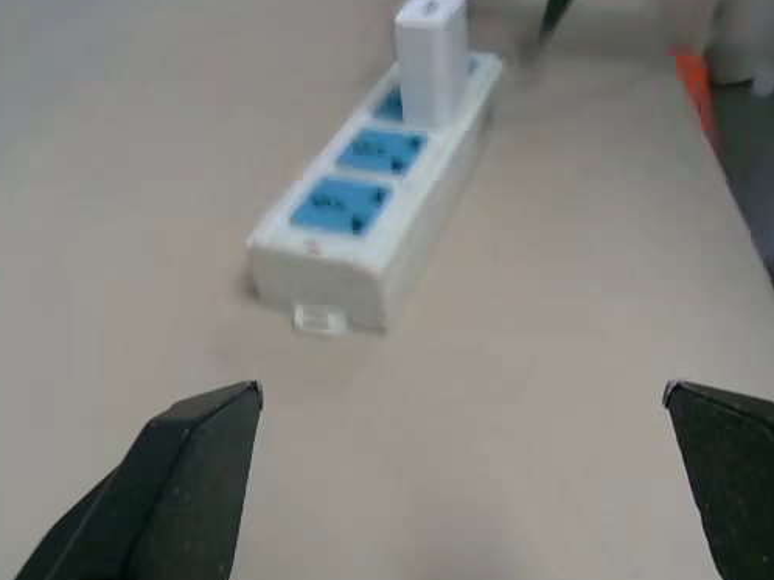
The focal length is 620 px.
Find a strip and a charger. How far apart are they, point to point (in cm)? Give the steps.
Strip: at (370, 198), depth: about 24.4 cm
Charger: at (431, 52), depth: about 25.0 cm
Gap across the image: about 6.7 cm
Depth gap = 25.0 - 24.4 = 0.6 cm
Straight-line distance = sqrt(gap across the image^2 + depth gap^2) = sqrt(6.7^2 + 0.6^2) = 6.7 cm
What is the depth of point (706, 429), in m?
0.090
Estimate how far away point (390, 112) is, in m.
0.285
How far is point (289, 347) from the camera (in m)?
0.241
